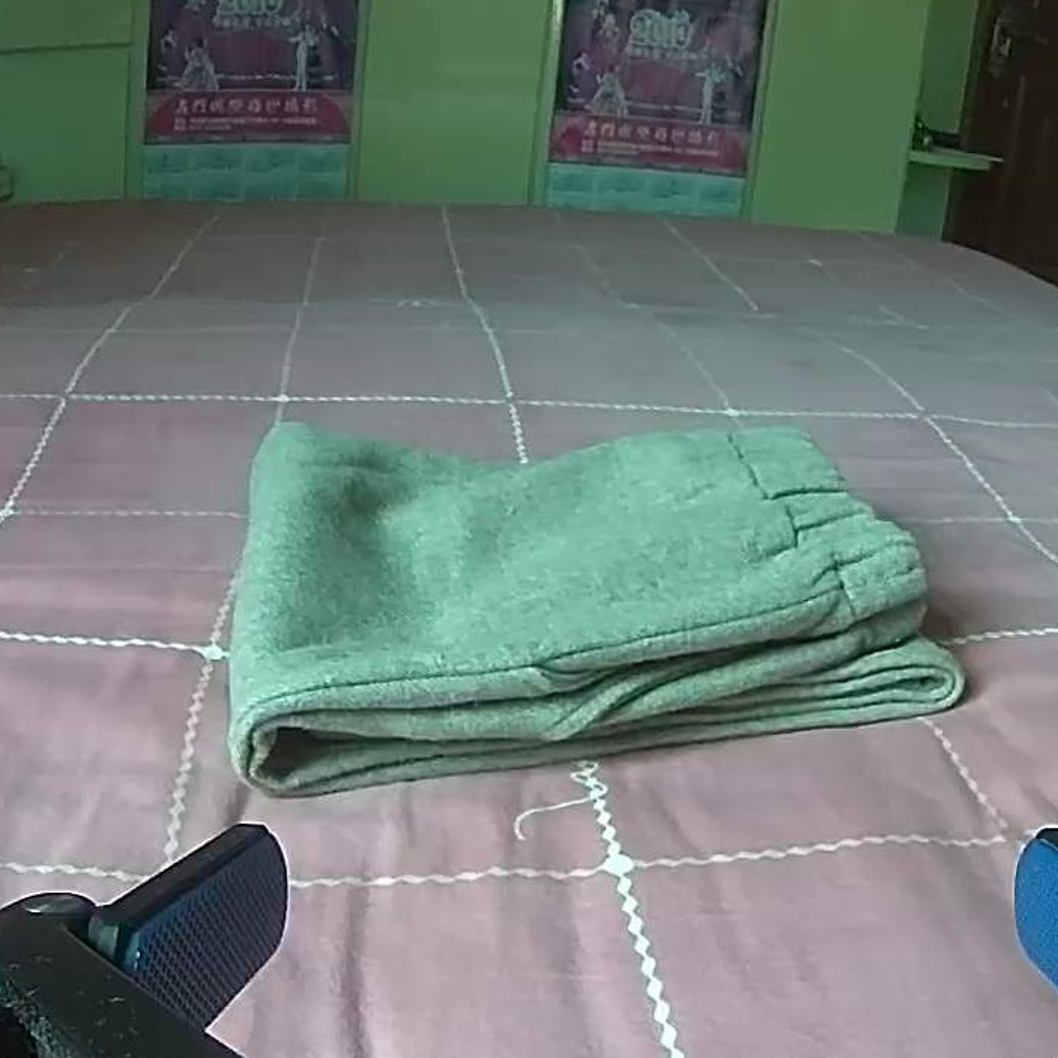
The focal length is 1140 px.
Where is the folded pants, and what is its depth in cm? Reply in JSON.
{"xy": [573, 604], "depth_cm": 47.5}
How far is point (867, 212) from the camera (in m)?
2.313
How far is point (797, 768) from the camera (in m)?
0.445
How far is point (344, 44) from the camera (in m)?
1.898
